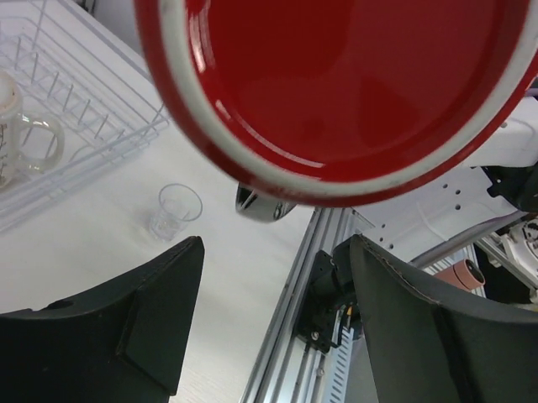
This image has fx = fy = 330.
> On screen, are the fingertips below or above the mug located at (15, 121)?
below
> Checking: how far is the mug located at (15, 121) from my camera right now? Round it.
32 cm
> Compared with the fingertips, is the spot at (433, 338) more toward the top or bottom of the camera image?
bottom
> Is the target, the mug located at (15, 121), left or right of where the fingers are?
left
